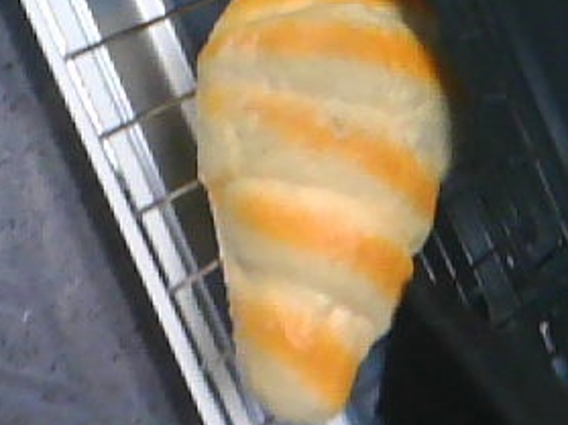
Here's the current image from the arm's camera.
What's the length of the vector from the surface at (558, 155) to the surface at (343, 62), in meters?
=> Somewhere around 0.208 m.
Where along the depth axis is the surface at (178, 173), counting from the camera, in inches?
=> 12.4 in.
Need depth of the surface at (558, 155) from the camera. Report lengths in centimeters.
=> Roughly 44.2 cm.
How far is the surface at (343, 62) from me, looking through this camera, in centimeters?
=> 26.1 cm, roughly.
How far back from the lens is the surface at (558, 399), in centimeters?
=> 9.3 cm, roughly.
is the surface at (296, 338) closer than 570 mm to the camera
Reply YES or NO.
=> YES.
